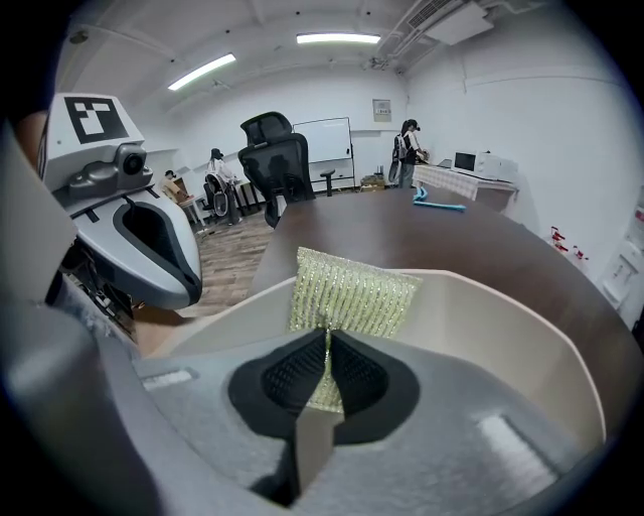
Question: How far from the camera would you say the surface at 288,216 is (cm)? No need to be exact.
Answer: 54 cm

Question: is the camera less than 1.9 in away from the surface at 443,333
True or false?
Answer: false

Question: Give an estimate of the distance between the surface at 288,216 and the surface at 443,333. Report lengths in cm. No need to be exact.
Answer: 54 cm

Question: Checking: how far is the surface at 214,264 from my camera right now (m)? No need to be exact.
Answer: 1.83 m

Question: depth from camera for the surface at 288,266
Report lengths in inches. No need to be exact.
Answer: 12 in

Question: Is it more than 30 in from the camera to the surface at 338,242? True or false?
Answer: false

